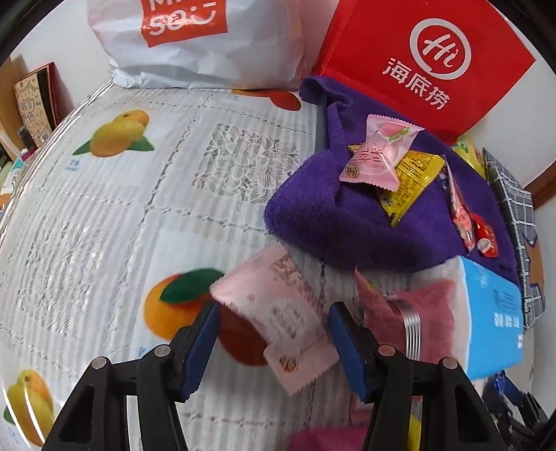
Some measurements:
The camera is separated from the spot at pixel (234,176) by 167 millimetres.
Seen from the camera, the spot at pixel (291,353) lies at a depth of 102 millimetres.
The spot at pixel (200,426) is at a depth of 82 millimetres.
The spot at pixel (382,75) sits 213 millimetres from the camera.
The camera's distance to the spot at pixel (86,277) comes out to 103 millimetres.
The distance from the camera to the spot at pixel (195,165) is 162 millimetres.
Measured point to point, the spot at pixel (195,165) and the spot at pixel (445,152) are 333 millimetres apart.
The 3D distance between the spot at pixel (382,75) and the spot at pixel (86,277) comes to 344 millimetres.
